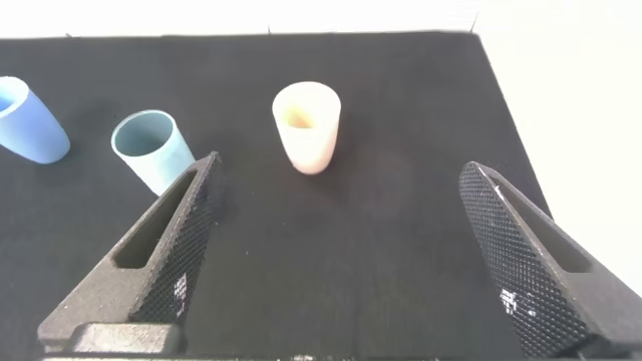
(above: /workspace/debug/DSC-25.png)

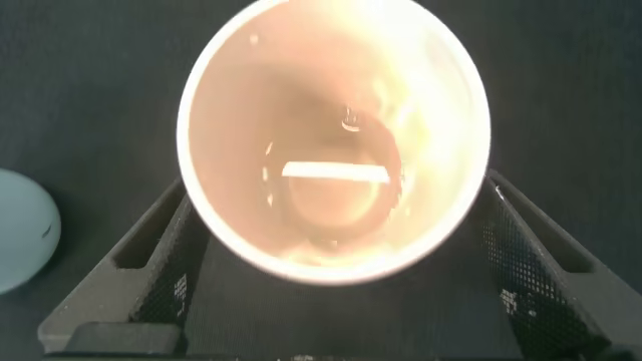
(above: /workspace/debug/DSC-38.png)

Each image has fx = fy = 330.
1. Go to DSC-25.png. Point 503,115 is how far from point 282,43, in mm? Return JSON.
{"value_mm": 405}
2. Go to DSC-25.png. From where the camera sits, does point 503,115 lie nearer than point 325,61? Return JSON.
{"value": true}
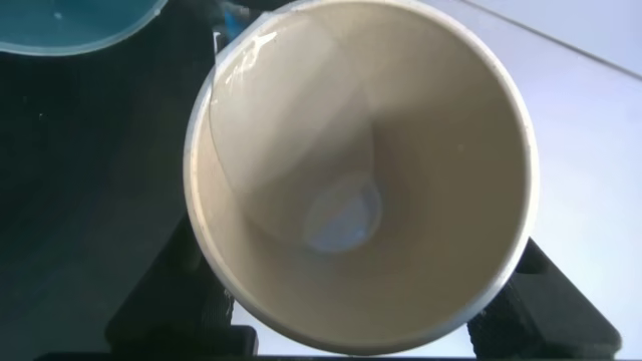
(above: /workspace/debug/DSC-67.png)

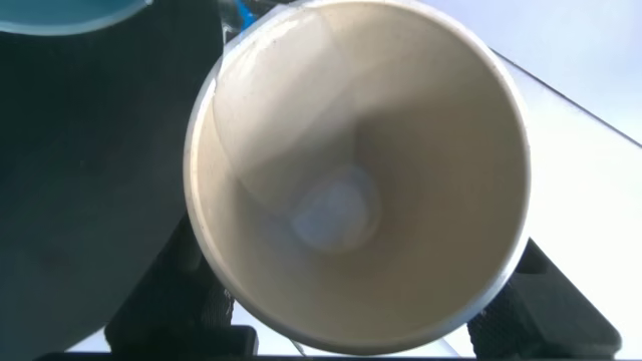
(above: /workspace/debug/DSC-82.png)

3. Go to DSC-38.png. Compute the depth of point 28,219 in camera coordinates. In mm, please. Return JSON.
{"value_mm": 165}
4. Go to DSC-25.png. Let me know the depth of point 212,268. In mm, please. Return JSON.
{"value_mm": 381}
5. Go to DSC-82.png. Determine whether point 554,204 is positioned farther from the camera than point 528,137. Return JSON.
{"value": true}
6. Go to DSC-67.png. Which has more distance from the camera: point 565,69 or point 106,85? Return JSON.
{"value": "point 565,69"}
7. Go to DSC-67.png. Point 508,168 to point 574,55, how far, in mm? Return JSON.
{"value_mm": 335}
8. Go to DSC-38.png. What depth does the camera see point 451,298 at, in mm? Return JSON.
{"value_mm": 167}
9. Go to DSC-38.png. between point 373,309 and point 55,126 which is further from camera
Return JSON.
{"value": "point 55,126"}
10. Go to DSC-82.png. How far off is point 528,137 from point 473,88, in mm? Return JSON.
{"value_mm": 18}
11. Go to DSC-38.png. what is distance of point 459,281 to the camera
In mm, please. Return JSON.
{"value_mm": 169}
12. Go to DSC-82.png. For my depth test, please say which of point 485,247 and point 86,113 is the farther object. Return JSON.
{"value": "point 86,113"}
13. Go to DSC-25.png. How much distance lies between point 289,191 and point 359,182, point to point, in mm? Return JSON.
{"value_mm": 94}
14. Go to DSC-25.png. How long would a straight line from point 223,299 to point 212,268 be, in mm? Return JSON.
{"value_mm": 40}
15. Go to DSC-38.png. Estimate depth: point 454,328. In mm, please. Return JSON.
{"value_mm": 165}
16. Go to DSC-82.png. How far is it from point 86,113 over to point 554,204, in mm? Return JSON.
{"value_mm": 421}
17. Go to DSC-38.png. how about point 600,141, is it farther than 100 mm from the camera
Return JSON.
{"value": true}
